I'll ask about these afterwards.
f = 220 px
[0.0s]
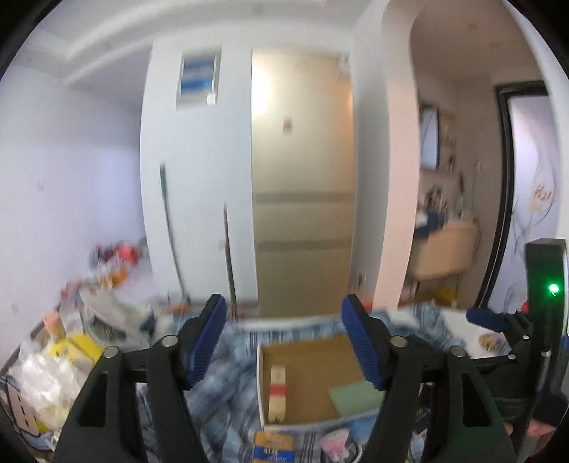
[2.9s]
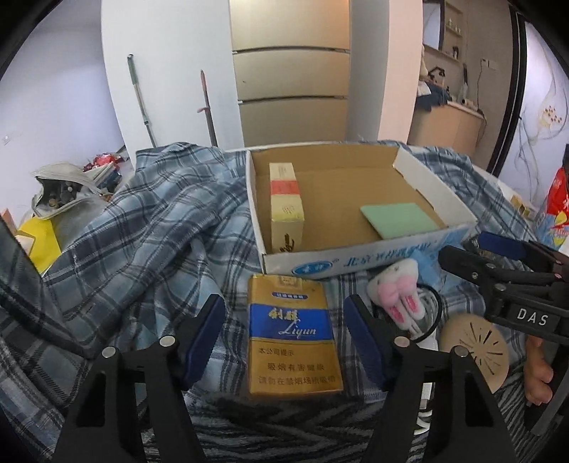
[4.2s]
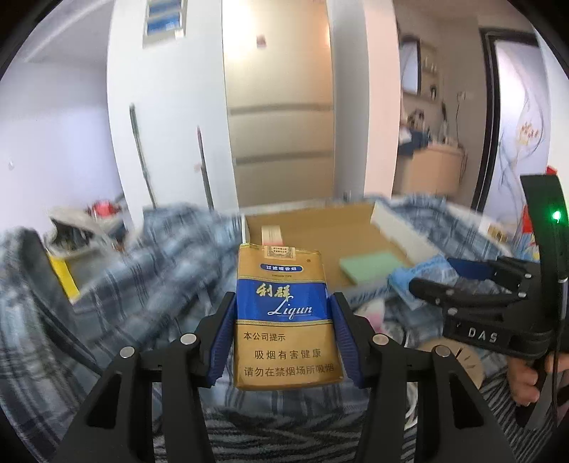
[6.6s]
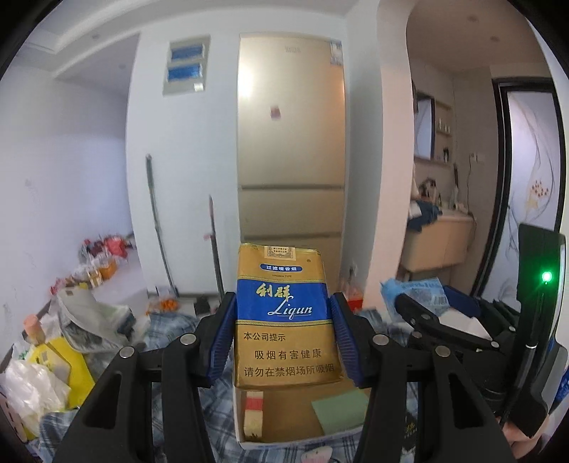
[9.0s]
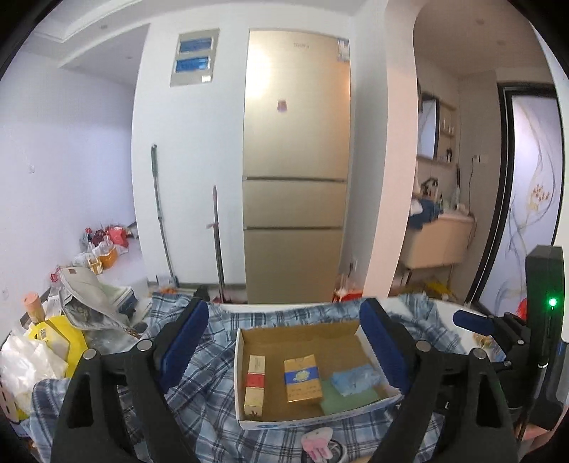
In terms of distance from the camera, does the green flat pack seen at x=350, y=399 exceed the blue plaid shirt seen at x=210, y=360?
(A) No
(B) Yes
(A)
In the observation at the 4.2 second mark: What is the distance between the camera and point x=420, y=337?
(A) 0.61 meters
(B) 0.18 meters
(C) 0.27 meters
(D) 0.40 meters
(B)
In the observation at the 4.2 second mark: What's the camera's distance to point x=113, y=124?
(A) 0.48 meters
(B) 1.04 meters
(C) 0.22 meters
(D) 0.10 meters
(B)
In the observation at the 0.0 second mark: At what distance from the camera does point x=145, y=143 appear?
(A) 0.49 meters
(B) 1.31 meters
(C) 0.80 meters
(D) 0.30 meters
(B)
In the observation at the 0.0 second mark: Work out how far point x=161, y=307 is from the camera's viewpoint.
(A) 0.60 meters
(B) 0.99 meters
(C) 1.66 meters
(C)
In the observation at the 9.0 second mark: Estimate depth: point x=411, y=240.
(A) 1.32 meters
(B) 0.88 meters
(A)
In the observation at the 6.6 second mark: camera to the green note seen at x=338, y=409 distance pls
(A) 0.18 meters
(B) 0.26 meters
(B)
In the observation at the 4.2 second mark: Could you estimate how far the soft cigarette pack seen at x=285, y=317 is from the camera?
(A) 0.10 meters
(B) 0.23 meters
(A)
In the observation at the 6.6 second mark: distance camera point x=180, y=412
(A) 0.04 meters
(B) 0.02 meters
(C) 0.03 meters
(A)
